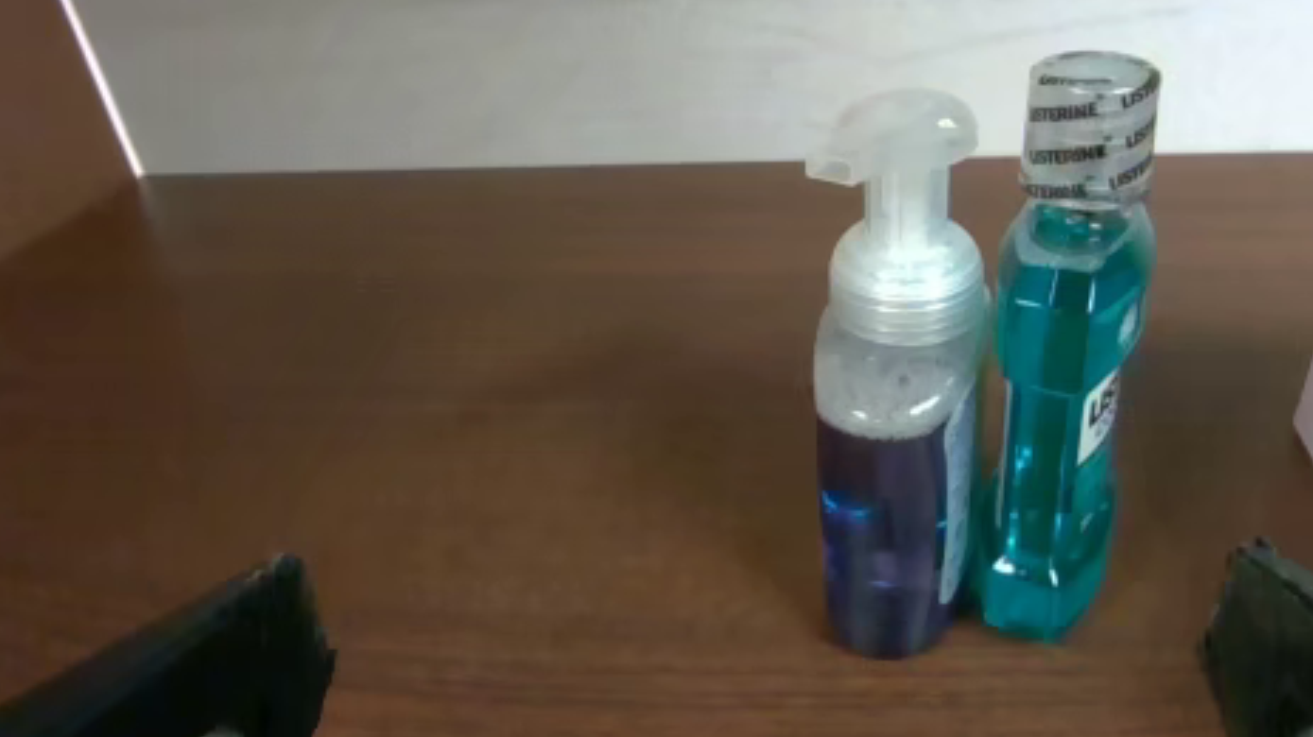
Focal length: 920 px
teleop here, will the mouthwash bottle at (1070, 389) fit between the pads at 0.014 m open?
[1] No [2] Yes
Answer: 1
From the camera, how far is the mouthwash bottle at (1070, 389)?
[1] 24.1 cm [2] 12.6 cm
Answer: 1
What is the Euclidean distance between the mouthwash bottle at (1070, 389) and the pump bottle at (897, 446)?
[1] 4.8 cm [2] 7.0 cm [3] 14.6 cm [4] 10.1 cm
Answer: 1
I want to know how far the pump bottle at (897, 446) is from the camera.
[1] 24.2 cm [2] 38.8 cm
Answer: 1
